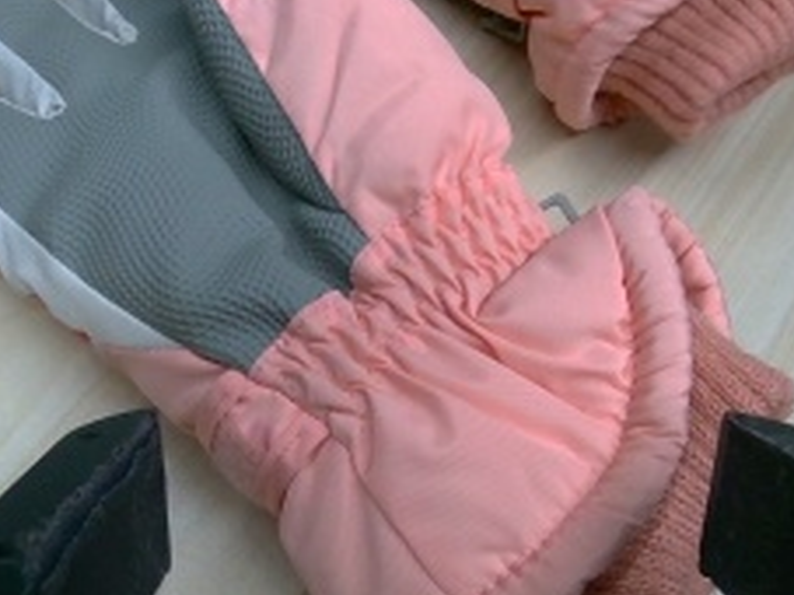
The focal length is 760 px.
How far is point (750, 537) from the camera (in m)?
0.088
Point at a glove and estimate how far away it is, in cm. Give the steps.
Position in the image: (215, 166)
Edge pixels: (145, 391), (485, 89)
Apparent span = √((485 - 145)² + (391 - 89)²) = 455 px
Real span ≈ 8.6 cm
Distance = focal length · real span / apparent span = 760 · 8.6 / 455 = 14.4 cm
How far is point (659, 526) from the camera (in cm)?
11.8
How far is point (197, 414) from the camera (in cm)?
13.7
